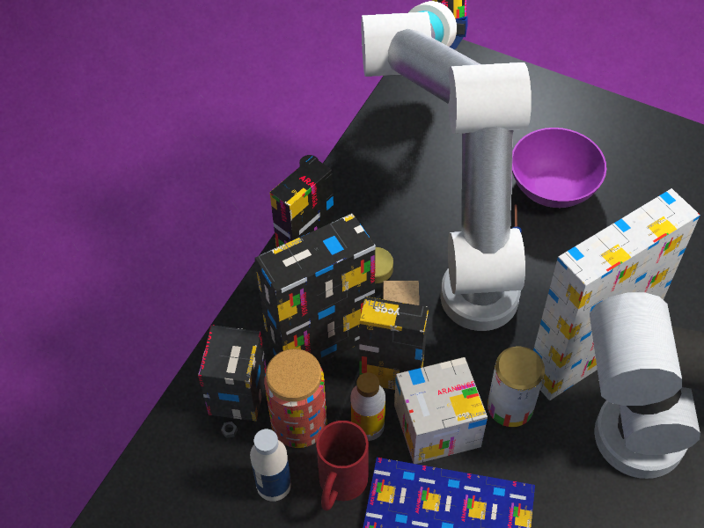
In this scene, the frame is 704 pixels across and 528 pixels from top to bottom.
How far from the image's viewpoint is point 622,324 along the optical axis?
126.9 centimetres

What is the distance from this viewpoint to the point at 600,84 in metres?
2.77

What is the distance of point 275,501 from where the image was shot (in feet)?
4.78

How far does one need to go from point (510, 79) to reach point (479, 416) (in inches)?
17.56

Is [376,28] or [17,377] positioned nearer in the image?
[376,28]

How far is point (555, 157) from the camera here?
1774 mm

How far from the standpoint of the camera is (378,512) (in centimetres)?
143.0

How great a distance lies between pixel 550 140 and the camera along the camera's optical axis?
5.786ft

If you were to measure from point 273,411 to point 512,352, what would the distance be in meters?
0.33

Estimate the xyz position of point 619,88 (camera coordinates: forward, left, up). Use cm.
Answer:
(276.5, -69.0, 45.4)

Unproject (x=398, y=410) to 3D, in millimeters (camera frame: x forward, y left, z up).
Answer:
(1509, -65, -207)

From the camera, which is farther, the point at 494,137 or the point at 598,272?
the point at 494,137

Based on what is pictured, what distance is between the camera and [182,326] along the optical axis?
2373 millimetres

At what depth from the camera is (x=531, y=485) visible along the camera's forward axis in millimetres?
1450

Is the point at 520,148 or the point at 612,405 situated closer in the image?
the point at 612,405

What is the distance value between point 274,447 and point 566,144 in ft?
2.46

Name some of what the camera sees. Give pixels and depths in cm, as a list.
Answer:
- bottle [369, 406]: 142.4 cm

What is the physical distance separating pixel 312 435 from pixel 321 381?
0.11 metres
